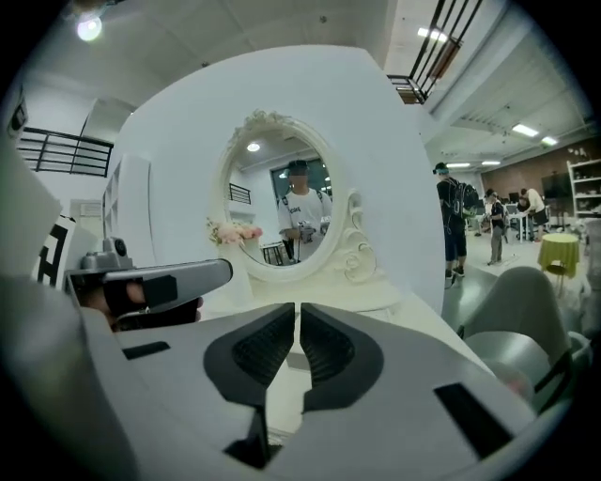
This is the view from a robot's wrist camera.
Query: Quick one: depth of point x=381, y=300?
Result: 0.340 metres
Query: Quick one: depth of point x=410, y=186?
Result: 0.423 metres
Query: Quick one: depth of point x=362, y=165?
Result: 0.441 metres
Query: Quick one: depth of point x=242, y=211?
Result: 0.593 metres
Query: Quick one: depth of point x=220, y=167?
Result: 0.534 metres
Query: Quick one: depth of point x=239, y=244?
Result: 0.524 metres
